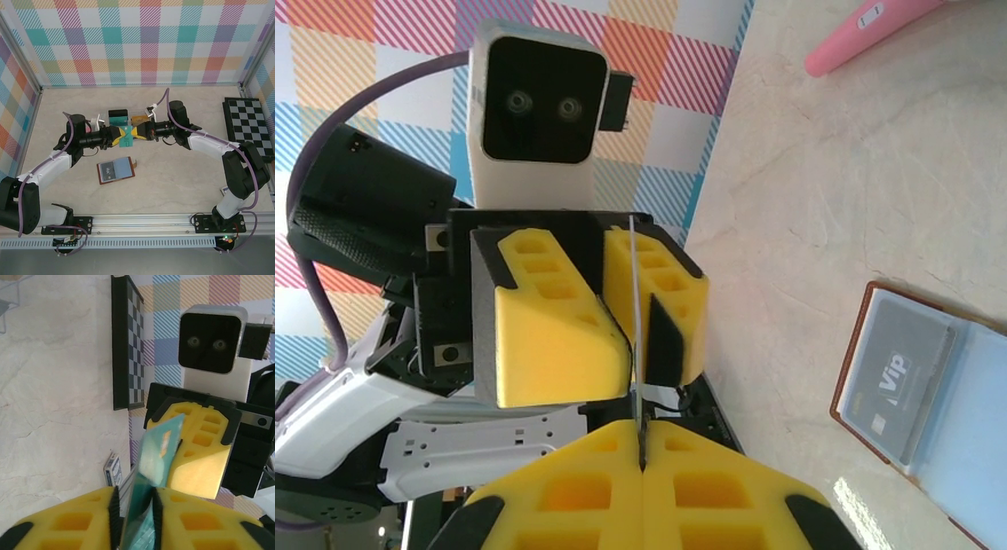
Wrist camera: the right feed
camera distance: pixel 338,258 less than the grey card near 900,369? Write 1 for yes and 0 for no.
1

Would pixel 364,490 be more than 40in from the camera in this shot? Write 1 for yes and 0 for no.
0

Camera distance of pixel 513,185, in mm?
173

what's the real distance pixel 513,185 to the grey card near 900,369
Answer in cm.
24.4

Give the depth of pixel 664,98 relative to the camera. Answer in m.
0.616

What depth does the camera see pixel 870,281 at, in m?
0.308

